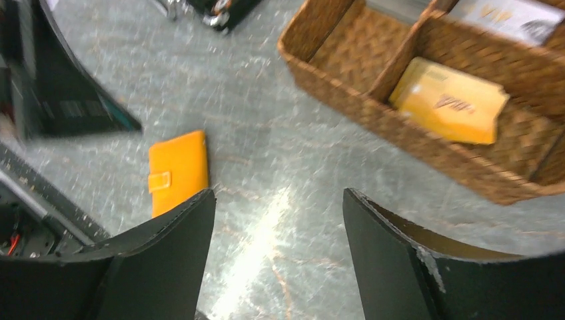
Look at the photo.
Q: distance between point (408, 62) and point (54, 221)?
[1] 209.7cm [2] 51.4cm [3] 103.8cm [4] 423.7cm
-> [2] 51.4cm
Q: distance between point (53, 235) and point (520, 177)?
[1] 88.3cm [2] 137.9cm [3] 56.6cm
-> [3] 56.6cm
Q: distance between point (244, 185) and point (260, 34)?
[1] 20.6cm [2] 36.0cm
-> [1] 20.6cm
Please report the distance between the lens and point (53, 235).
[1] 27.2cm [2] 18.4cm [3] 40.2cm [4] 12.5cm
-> [3] 40.2cm
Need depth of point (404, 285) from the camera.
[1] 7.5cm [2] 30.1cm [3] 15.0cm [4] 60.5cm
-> [1] 7.5cm
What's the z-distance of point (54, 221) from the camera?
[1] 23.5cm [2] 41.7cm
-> [2] 41.7cm
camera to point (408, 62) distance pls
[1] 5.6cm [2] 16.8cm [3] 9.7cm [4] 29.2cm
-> [4] 29.2cm
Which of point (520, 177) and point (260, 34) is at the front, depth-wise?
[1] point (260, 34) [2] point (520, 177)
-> [2] point (520, 177)
